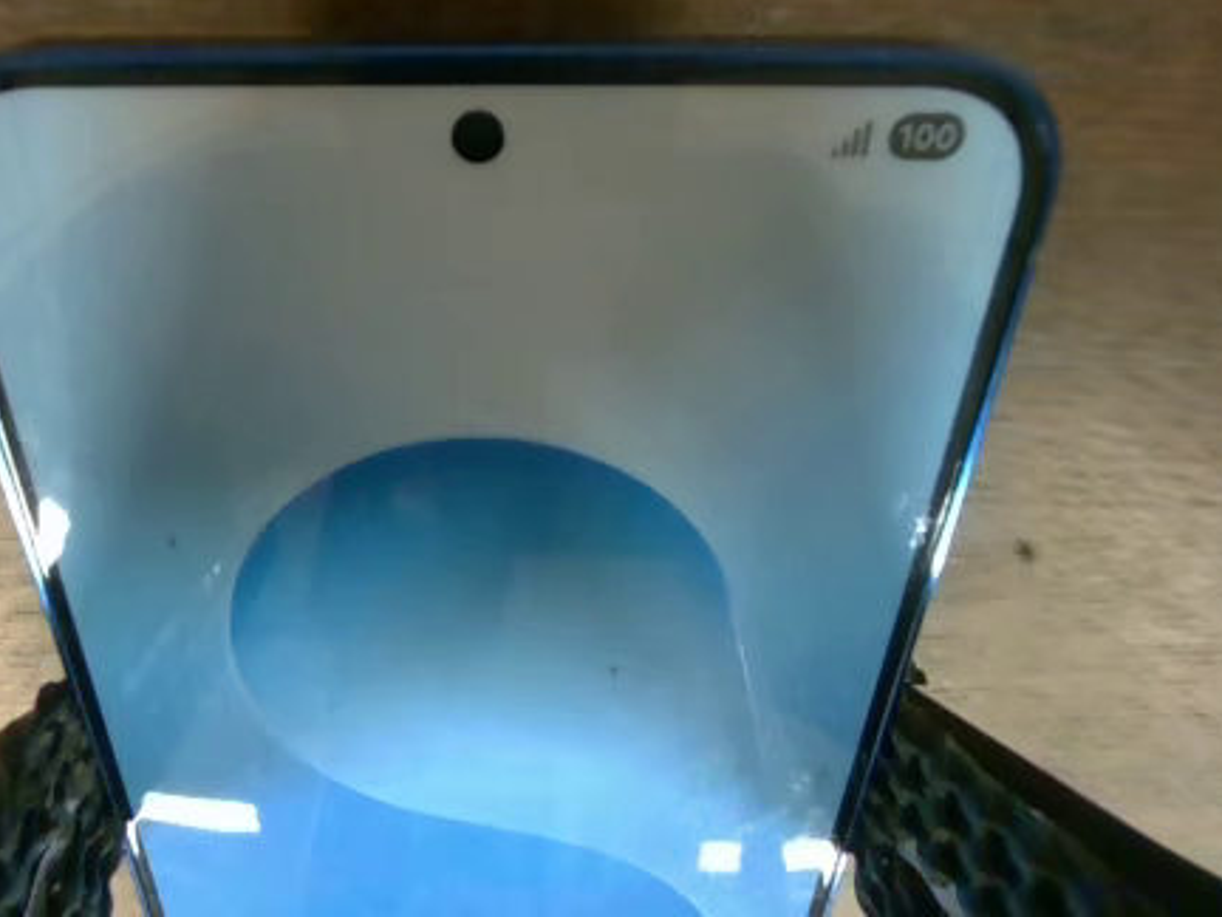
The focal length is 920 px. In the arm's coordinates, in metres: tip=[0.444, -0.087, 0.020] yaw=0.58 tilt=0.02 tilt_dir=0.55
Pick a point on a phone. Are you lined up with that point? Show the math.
Phone: pixel (487, 341)
Going straight down, the gripper lands at: (485, 734)
Error right in the picture ~ 0.000 m
Error up in the picture ~ 0.046 m
Picture right, in the arm's axes = (cos(yaw), sin(yaw)) = (cos(0.58), sin(0.58)) = (0.836, 0.548)
Picture up, in the arm's axes = (-sin(yaw), cos(yaw)) = (-0.548, 0.836)
Move = error right * picture right + error up * picture up = 0.000 * (0.836, 0.548) + 0.046 * (-0.548, 0.836) = (-0.025, 0.038) m
Target = tip + move = (0.444, -0.087) + (-0.025, 0.038) = (0.419, -0.049) m
Distance to move = sqrt((-0.025)**2 + 0.038**2) = 0.045 m
Lined up (within 0.02 m)? 0.045 >= 0.02, so no
